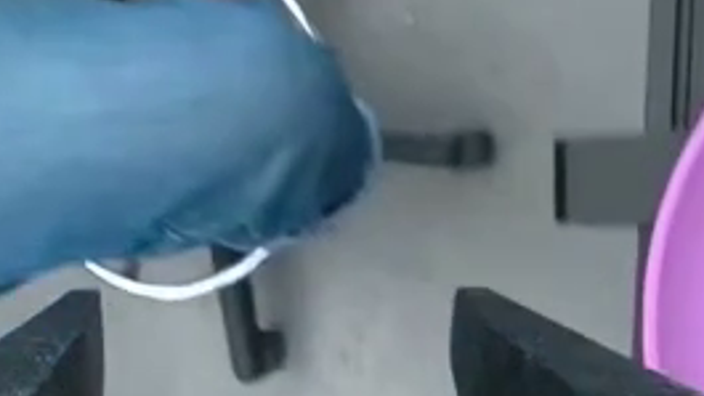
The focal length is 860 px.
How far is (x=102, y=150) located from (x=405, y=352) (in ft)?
2.30

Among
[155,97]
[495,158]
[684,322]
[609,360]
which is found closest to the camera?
[609,360]

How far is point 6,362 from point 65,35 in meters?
0.47

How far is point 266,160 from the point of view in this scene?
519 mm

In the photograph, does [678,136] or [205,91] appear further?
[205,91]

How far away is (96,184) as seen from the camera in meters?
0.50

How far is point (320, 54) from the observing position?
1.812 feet

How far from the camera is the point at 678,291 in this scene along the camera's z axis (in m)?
0.22

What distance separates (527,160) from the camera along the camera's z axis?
3.537 ft

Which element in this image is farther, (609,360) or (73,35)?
(73,35)

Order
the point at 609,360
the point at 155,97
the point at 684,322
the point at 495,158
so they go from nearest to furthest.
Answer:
the point at 609,360, the point at 684,322, the point at 155,97, the point at 495,158

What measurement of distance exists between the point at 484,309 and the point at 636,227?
159mm

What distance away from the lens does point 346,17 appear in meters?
1.18

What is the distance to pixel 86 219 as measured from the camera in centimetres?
50.9

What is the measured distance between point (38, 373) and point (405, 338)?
1.06m

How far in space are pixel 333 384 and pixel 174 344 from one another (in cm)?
25.5

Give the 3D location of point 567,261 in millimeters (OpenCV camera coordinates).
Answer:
(242, 73, 1054)

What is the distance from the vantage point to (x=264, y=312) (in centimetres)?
120.1

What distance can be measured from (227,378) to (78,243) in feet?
2.40

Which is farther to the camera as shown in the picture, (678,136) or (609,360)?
(678,136)

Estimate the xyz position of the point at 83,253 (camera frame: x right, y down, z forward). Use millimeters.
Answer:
(-171, 36, 532)

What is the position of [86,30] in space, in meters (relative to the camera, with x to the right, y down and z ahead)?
(-0.164, -0.103, 0.511)

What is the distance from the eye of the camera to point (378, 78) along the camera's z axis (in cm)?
115.6
